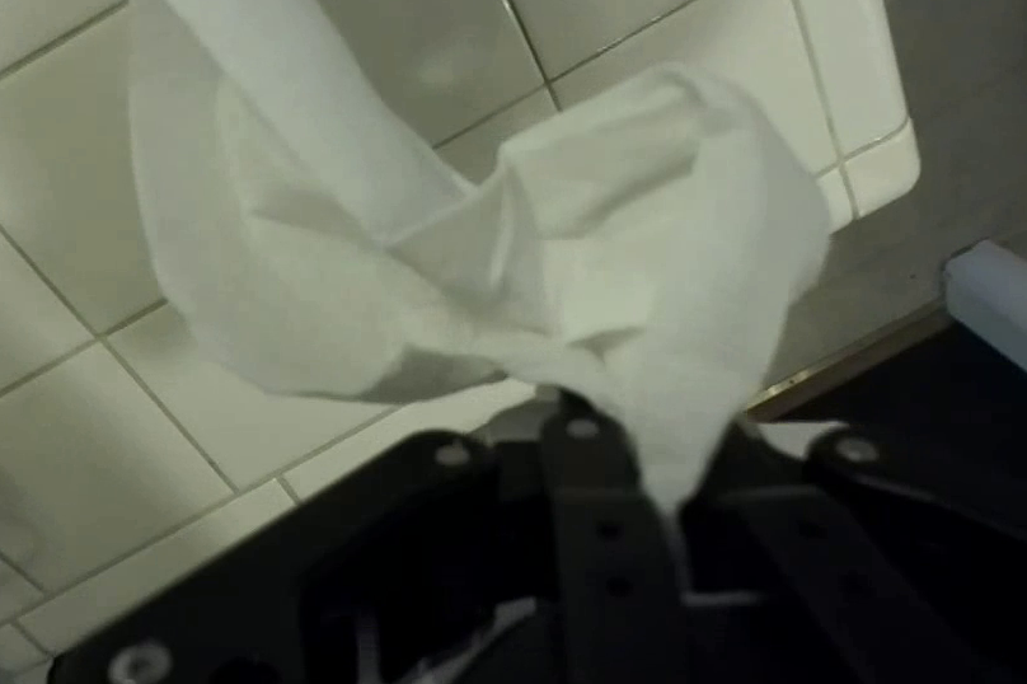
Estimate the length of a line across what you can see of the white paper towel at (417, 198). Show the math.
Actual size: about 12.1 cm
Edges: (131, 60), (765, 367)
Size in pixels = sqrt((765 - 131)^2 + (367 - 60)^2) = 704 px
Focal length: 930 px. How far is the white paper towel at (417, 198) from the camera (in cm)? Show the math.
Depth = focal length * actual size / size in pixels = 930 * 12.1 / 704 = 16.0 cm
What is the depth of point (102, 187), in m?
0.38
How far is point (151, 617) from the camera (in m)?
0.09
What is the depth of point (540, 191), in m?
0.16
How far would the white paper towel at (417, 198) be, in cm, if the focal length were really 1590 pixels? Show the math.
Depth = focal length * actual size / size in pixels = 1590 * 12.1 / 704 = 27.3 cm
